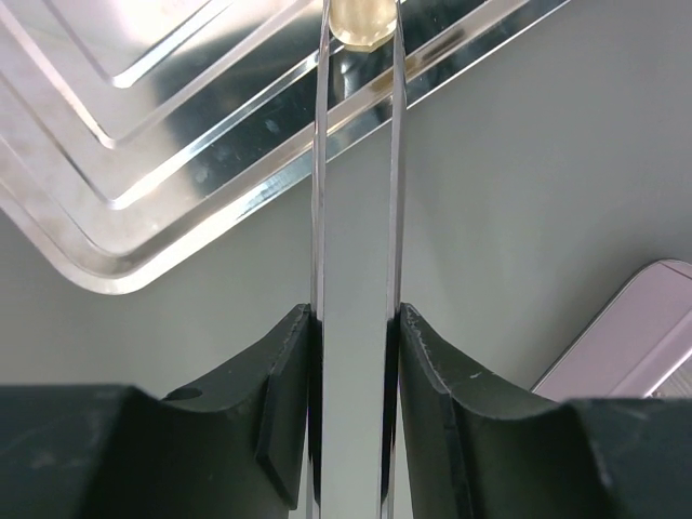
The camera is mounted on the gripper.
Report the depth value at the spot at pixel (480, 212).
218 mm or so.

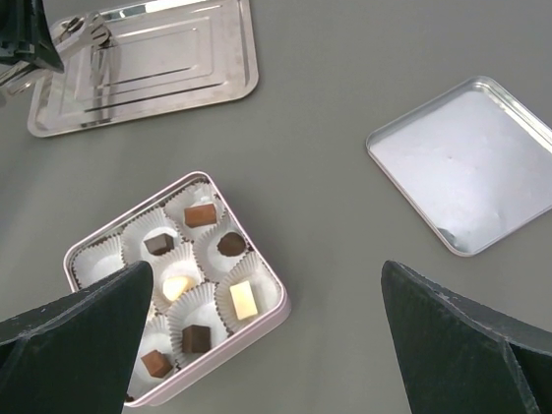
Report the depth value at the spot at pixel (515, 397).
67 mm or so.

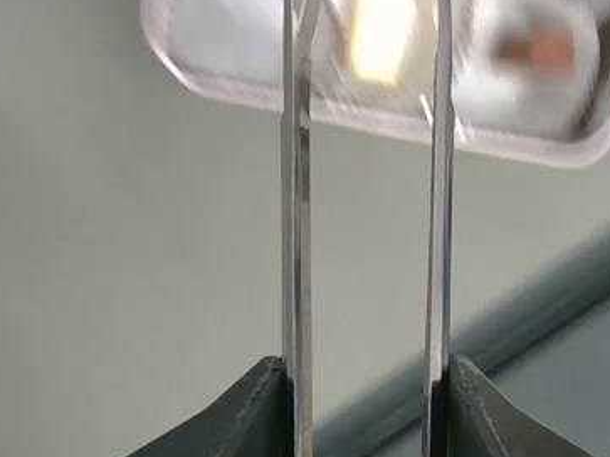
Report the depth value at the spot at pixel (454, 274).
333 mm or so.

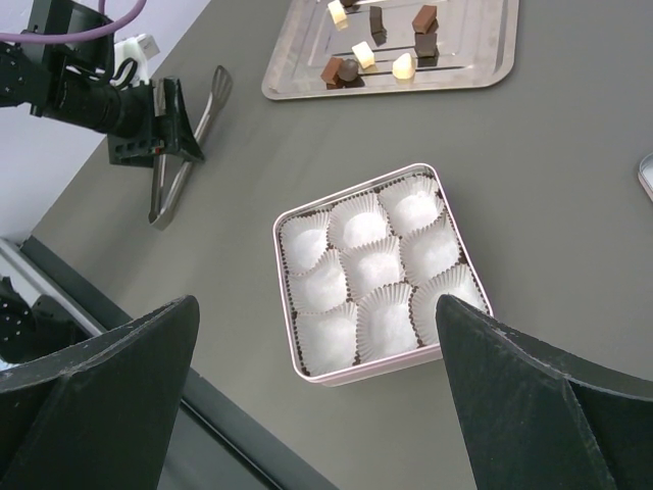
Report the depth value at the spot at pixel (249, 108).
607 mm or so.

